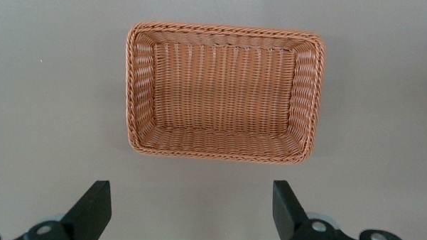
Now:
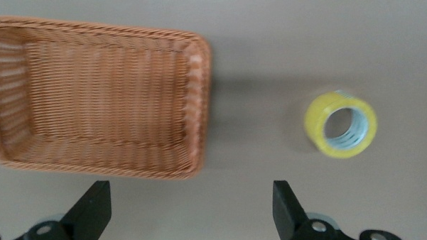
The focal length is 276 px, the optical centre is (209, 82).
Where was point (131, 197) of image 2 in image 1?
[236, 182]
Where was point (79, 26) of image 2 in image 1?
[210, 29]
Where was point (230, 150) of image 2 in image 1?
[328, 139]
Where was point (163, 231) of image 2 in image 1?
[263, 214]
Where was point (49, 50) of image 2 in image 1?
[172, 50]
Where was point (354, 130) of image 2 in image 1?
out of view
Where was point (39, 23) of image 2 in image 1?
[177, 27]
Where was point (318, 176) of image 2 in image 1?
[411, 164]
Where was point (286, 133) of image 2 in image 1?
[381, 123]
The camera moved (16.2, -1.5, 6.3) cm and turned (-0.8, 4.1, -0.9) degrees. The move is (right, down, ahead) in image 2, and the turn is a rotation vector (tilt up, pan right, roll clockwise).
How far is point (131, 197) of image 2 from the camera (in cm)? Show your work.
Same point in image 1: (236, 182)
Lens distortion: small
With the camera's turn undone = (236, 182) rotated by (0.8, -4.1, 0.9) degrees = (215, 178)
Parallax in x = 215 − 131 = 84 px
Pixels from centre = 215 − 209 = 6 px
Depth = (focal length × move right − pixels from centre × move ahead) ÷ parallax = (276 × 16.2 − 6 × 6.3) ÷ 84 = (4471.2 − 37.8) ÷ 84 = 4433.4 ÷ 84 = 52.8 cm
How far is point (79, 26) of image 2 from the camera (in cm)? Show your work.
Same point in image 1: (210, 29)
Lens distortion: small
With the camera's turn undone = (210, 29) rotated by (0.8, -4.1, 0.9) degrees = (191, 25)
Parallax in x = 191 − 79 = 112 px
Pixels from centre = 191 − 209 = -18 px
Depth = (focal length × move right − pixels from centre × move ahead) ÷ parallax = (276 × 16.2 − (-18) × 6.3) ÷ 112 = (4471.2 − (-113.4)) ÷ 112 = 4584.6 ÷ 112 = 40.9 cm
